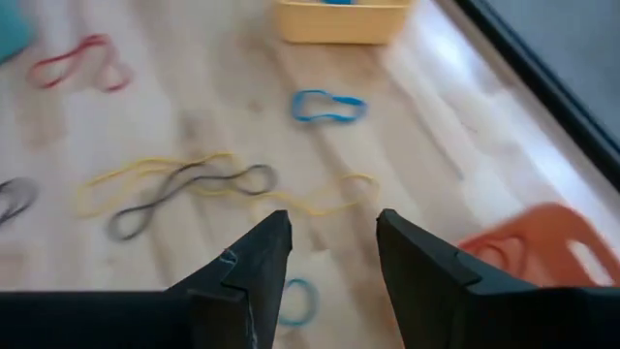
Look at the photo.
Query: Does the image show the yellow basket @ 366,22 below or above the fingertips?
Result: Above.
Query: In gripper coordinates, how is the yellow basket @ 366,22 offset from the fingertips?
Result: Right: 4.6 centimeters, up: 8.4 centimeters, forward: 24.8 centimeters.
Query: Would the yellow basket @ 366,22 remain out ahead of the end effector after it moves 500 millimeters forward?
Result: No.
